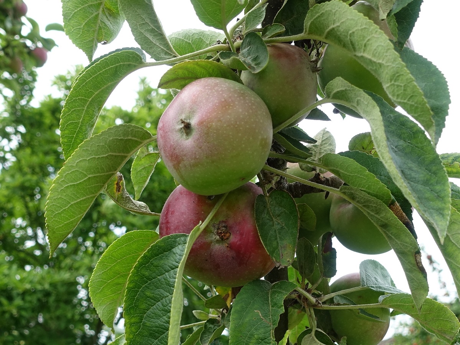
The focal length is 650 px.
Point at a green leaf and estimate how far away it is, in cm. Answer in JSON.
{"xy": [402, 153], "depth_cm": 36.7}
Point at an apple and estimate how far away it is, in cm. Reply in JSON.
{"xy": [214, 136], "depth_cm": 39.3}
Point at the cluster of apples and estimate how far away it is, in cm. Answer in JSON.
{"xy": [228, 161], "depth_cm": 39.3}
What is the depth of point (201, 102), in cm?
40.2
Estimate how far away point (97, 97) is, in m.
0.461
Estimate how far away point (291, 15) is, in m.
0.451
